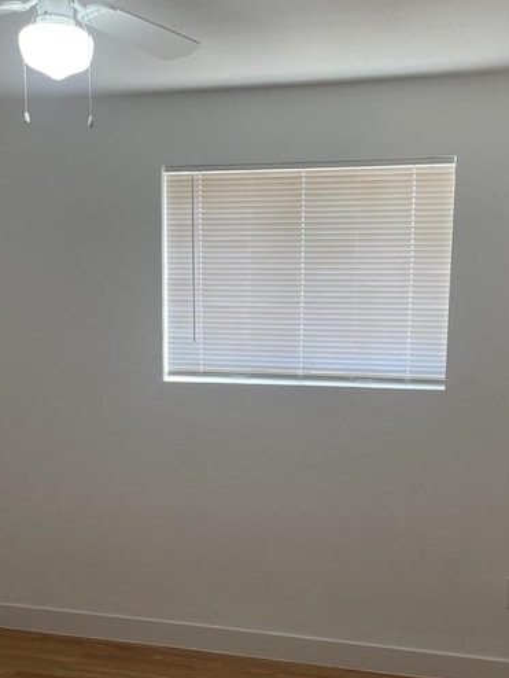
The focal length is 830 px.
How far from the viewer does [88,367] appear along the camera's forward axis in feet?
12.8

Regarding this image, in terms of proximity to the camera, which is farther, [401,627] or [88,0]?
[401,627]

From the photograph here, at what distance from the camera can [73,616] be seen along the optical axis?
3.95m

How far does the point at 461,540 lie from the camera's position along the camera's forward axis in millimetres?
3402

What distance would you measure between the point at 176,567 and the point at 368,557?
0.92m

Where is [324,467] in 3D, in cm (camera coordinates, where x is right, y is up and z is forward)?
(31, -56, 358)

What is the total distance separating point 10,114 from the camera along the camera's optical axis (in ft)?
13.0

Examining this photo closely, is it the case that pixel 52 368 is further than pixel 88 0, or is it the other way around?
pixel 52 368

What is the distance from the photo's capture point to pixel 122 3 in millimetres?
2633

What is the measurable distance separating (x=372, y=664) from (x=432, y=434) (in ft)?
3.48

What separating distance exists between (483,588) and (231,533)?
3.73ft

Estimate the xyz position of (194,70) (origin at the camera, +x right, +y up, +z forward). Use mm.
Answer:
(-231, 1023, 3328)

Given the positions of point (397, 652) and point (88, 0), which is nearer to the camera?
point (88, 0)

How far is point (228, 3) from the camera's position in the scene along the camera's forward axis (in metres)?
2.55

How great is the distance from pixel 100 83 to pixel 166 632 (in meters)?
2.45

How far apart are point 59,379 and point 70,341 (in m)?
0.19

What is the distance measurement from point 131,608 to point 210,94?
7.81 ft

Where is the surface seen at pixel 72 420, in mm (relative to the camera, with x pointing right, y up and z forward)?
(-868, -392, 3935)

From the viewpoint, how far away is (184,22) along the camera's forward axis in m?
2.74

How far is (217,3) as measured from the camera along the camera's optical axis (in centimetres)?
255

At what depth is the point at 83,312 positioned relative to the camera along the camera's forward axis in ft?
12.8
